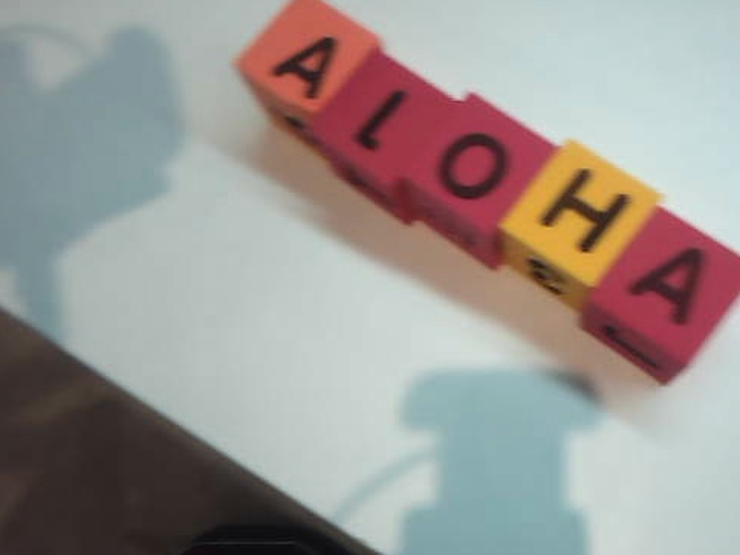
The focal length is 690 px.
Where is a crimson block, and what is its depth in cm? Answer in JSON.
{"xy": [387, 110], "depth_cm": 31.0}
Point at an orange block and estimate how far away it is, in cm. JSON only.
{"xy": [298, 63], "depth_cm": 32.0}
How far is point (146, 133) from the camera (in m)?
0.38
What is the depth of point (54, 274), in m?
0.36
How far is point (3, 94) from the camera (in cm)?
39.4
